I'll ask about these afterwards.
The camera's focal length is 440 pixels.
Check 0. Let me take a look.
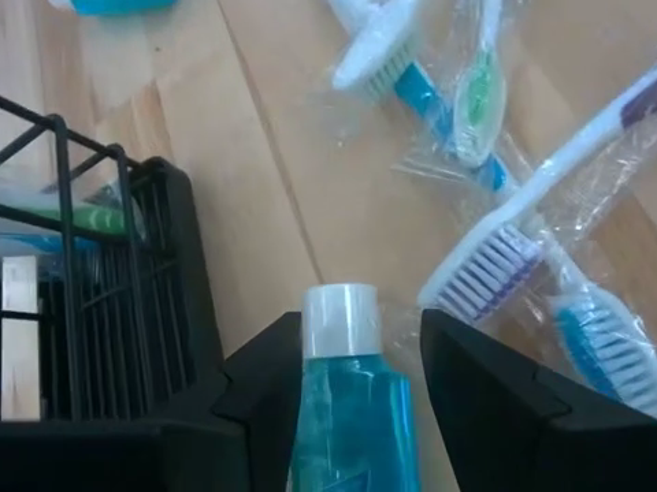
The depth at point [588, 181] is eleven centimetres.
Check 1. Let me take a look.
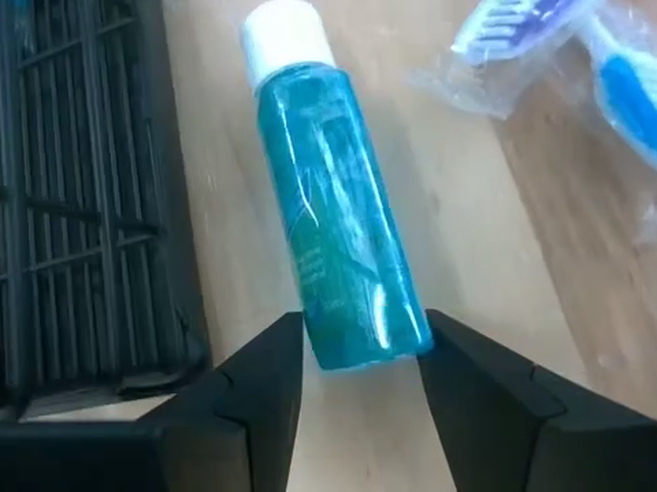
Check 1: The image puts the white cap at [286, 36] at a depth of ten centimetres.
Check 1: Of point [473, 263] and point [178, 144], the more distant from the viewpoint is point [178, 144].
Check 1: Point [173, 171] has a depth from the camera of twelve centimetres.
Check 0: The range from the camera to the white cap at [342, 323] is eleven centimetres.
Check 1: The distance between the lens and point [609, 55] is nine centimetres.
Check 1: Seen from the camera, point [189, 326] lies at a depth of eleven centimetres.
